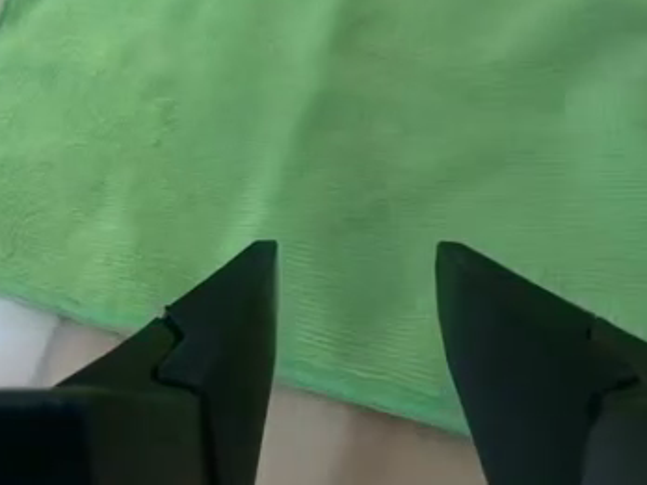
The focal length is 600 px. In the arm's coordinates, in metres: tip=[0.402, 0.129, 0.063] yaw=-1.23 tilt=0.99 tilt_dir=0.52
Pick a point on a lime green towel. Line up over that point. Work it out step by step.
Lime green towel: pixel (580, 99)
Spot straight below the gripper: (400, 356)
Gap right in the image ~ 0.060 m
Gap up in the image ~ 0.068 m
Image right, in the arm's axes = (cos(yaw), sin(yaw)) = (cos(-1.23), sin(-1.23)) = (0.334, -0.942)
Image up, in the arm's axes = (-sin(yaw), cos(yaw)) = (0.942, 0.334)
Move = gap right * image right + gap up * image up = 0.060 * (0.334, -0.942) + 0.068 * (0.942, 0.334) = (0.084, -0.034) m
New position = tip + move = (0.402, 0.129) + (0.084, -0.034) = (0.486, 0.095) m
Length of the move = sqrt(0.084**2 + (-0.034)**2) = 0.091 m
Already lined up (within 0.02 m)? 0.091 >= 0.02, so no
